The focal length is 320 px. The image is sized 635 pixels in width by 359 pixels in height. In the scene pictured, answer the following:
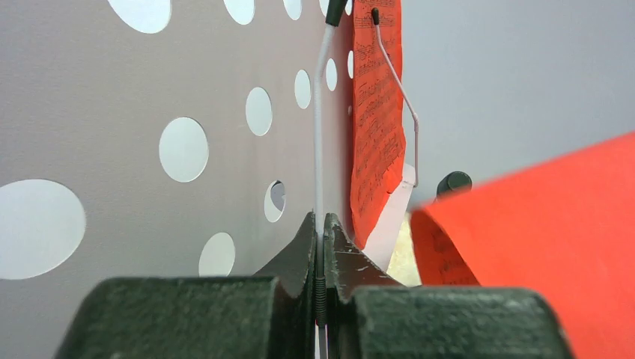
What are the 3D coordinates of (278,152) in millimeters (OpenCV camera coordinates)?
(-24, -15, 180)

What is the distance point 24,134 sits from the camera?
0.077 m

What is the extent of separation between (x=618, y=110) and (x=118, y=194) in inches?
32.64

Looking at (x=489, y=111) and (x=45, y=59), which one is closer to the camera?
(x=45, y=59)

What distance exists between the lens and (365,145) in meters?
0.284

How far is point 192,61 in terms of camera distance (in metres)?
0.121

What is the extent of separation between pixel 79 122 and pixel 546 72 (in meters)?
0.818

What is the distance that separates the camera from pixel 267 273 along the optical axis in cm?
8.2

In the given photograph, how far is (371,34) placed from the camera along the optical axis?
0.881 feet

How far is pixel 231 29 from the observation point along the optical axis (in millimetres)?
140

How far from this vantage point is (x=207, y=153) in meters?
0.131

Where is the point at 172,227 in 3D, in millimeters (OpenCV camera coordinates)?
(-54, 18, 117)

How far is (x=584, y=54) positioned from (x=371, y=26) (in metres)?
0.590

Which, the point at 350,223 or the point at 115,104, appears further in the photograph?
the point at 350,223

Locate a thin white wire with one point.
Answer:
(317, 134)

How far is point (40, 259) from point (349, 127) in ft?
0.717

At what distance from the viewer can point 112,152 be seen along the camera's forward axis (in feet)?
0.315

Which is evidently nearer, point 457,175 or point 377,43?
point 377,43
